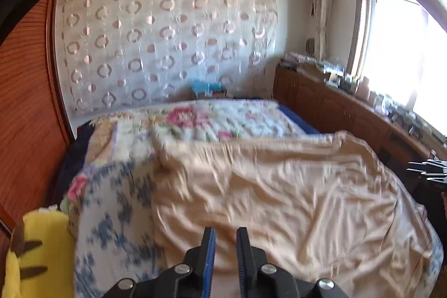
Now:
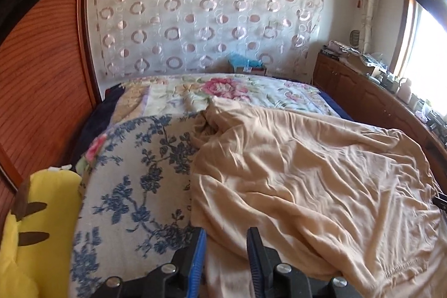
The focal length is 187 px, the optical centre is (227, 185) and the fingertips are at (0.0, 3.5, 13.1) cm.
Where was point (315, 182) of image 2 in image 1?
[247, 200]
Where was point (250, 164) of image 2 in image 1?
[193, 194]
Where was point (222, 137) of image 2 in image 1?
[171, 178]
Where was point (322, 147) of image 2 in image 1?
[258, 168]
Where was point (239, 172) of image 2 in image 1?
[185, 202]
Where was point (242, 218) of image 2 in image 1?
[191, 235]
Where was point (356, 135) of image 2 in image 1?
[292, 151]
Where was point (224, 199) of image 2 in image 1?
[176, 223]
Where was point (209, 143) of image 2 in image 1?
[161, 183]
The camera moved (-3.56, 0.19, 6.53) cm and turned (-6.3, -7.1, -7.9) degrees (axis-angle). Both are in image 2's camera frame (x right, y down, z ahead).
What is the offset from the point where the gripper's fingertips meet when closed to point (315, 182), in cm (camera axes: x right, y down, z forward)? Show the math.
Same point in image 1: (247, 200)
Lens distortion: too large to triangulate
Depth by eye ≈ 18.3 cm
Right of the camera ≈ 9.4 cm
Down from the camera ≈ -0.3 cm
Offset = (right, down, depth) − fingertips = (9.4, -0.3, 18.3) − (0.0, 3.5, 13.1) = (9.4, -3.8, 5.2) cm
Between the fingers? no
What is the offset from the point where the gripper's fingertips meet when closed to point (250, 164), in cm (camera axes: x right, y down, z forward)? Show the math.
Same point in image 1: (193, 194)
Lens distortion: small
With the camera's turn undone = (193, 194) rotated by (6.3, 7.1, 7.9) degrees = (217, 170)
Shift in x = 217 − 250 = -33 px
Pixels from centre = 217 − 227 = -10 px
Depth = (focal length × move right − pixels from centre × move ahead) ÷ shift = (187 × (-3.56) − (-10) × 6.53) ÷ (-33) = (-665.72 − (-65.3)) ÷ (-33) = -600.42 ÷ (-33) = 18.2 cm
Right of the camera = (x − centre x) × depth ÷ focal length = (250 − 227) × 18.2 ÷ 187 = 2.2 cm
Down from the camera = (y − centre y) × depth ÷ focal length = (164 − 185) × 18.2 ÷ 187 = -2.0 cm
Offset = (right, down, depth) − fingertips = (2.2, -2.0, 18.2) − (0.0, 3.5, 13.1) = (2.2, -5.5, 5.1) cm
Between the fingers? no
